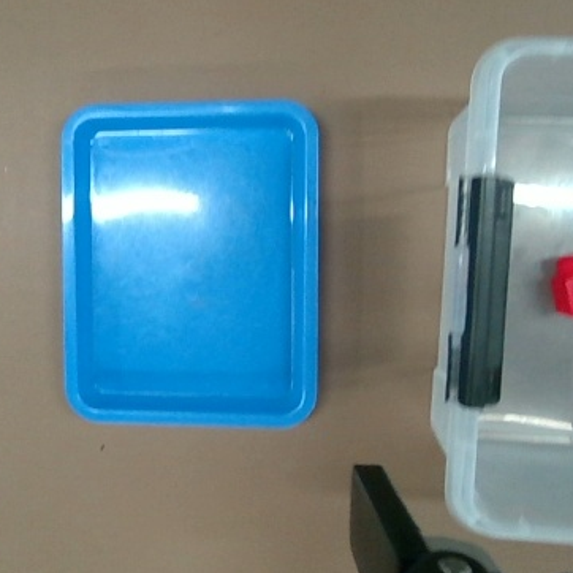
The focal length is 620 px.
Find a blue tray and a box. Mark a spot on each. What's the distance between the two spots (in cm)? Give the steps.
Blue tray: at (192, 198), depth ≈ 65.4 cm
Box: at (572, 420), depth ≈ 62.8 cm
Difference in the image plane ≈ 45.6 cm
Depth difference = 65.4 - 62.8 = 2.6 cm
Distance = √(difference in the image plane² + depth difference²) = √(45.6² + 2.6²) = 45.7 cm
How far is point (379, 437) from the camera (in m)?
0.650
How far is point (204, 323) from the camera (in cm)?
66.1
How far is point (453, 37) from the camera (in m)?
0.621
